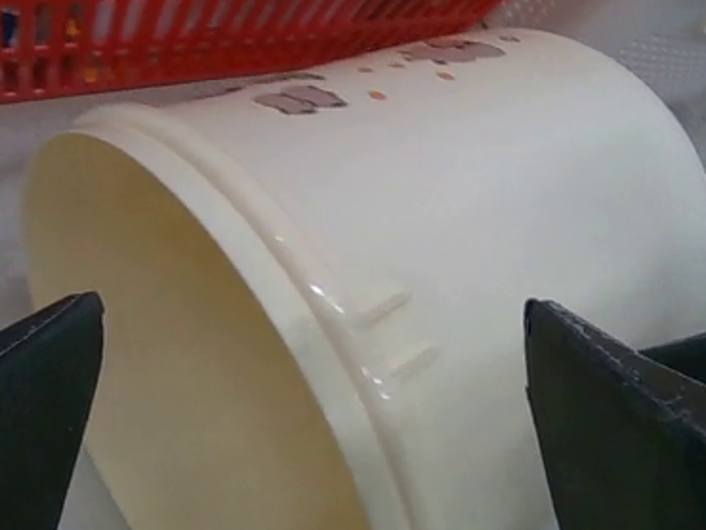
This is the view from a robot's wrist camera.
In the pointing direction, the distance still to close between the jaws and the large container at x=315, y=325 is 1.4 centimeters.
